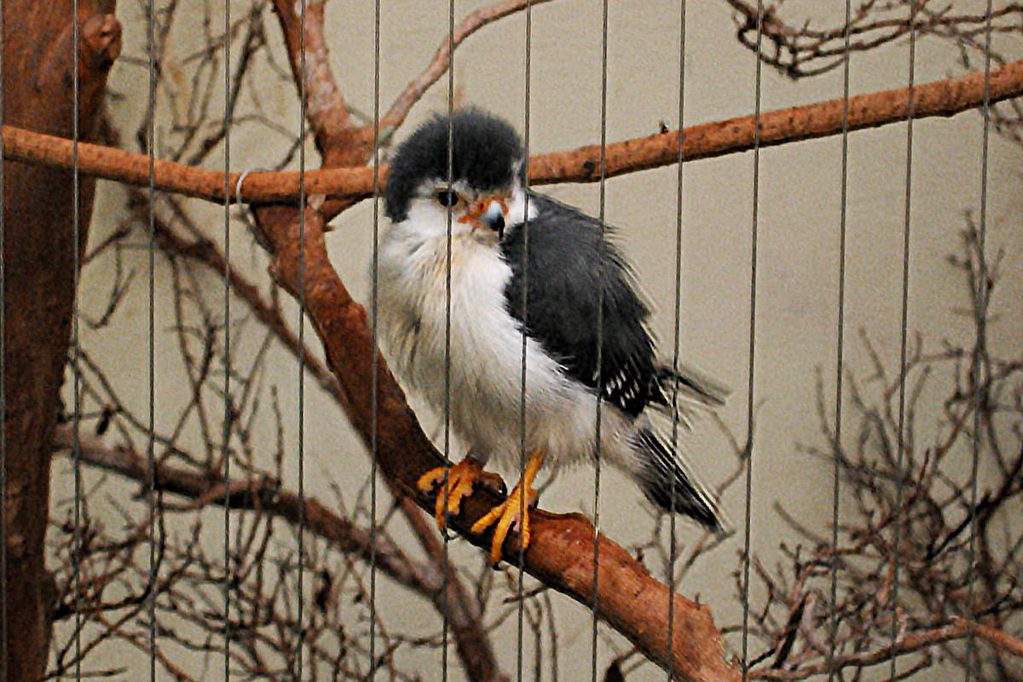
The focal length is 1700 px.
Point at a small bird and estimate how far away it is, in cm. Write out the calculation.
Position in the image: (515, 302)
Opposite edges: (410, 136), (711, 528)
Apparent span = √((711 - 410)² + (528 - 136)²) = 494 px
Real span ≈ 18.0 cm
Distance = focal length · real span / apparent span = 1700 · 18.0 / 494 = 61.9 cm
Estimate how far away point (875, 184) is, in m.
0.76
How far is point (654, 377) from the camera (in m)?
0.65
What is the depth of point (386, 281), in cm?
62.7
